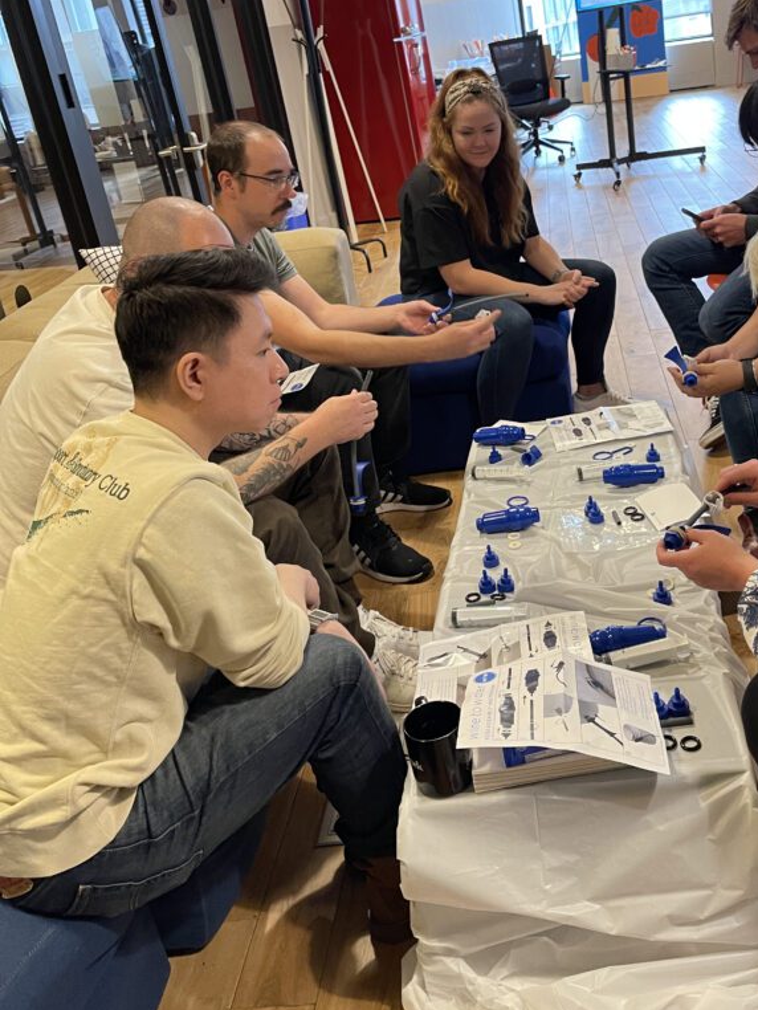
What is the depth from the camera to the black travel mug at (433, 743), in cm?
132.1
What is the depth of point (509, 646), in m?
1.521
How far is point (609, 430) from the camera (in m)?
2.256
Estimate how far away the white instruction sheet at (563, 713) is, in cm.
132.2
